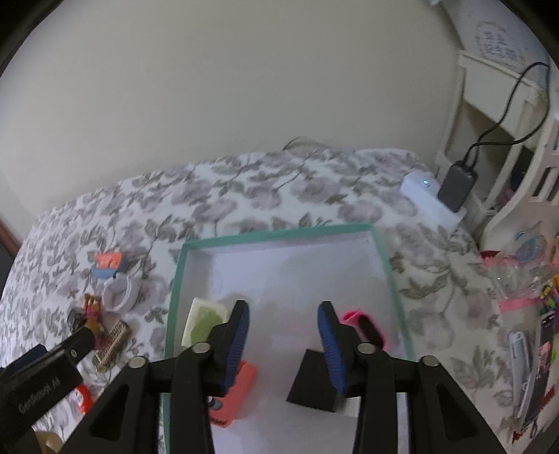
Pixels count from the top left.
Of the two, the teal-rimmed white box at pixel x=277, y=232 and the spot at x=145, y=227, which one is farther back?

The spot at x=145, y=227

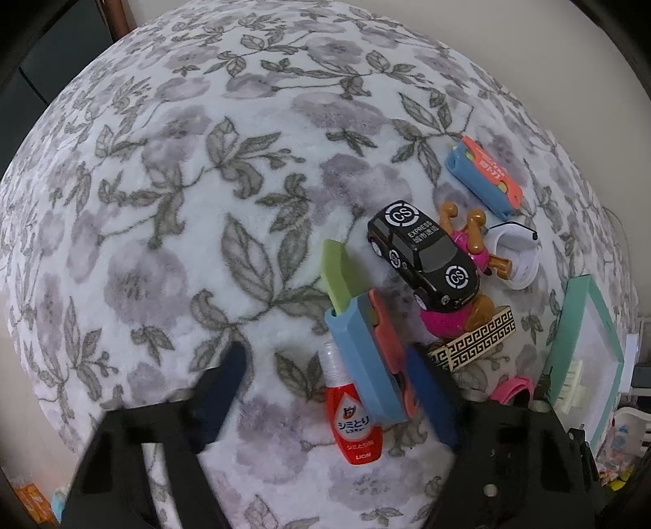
Of the two, the spot at x=329, y=449 and the blue-and-orange case at pixel x=366, y=354, which one is farther back?

The spot at x=329, y=449

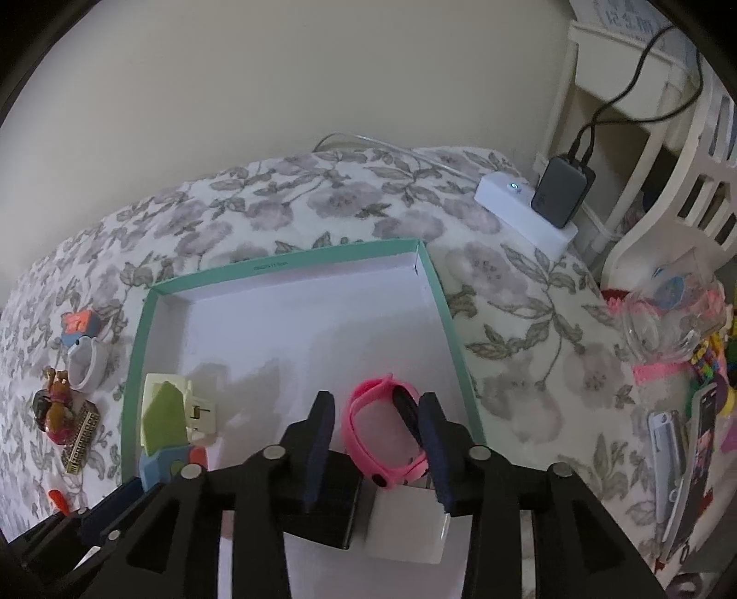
Of the two, the pink watch at pixel x=385, y=436 and the spot at x=552, y=482, which one is farther back?

The pink watch at pixel x=385, y=436

